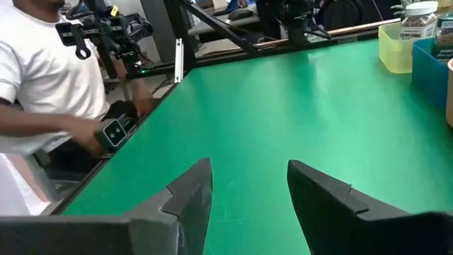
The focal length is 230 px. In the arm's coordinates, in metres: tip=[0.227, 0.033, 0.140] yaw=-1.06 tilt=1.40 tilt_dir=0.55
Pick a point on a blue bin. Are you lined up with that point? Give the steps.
Blue bin: at (429, 69)
Spot straight below the gripper: below the image
Error right in the image ≈ 0.274 m
Error up in the image ≈ 0.252 m
Image right, in the arm's axes = (cos(yaw), sin(yaw)) = (cos(-1.06), sin(-1.06)) = (0.489, -0.872)
Image up, in the arm's axes = (-sin(yaw), cos(yaw)) = (0.872, 0.489)
Move = error right × image right + error up × image up = 0.274 × (0.489, -0.872) + 0.252 × (0.872, 0.489) = (0.354, -0.116) m
New position = tip + move = (0.227, 0.033) + (0.354, -0.116) = (0.581, -0.083) m
Length of the move = √(0.354² + (-0.116)²) = 0.373 m
Lined up (within 0.02 m)? 0.373 ≥ 0.02, so no
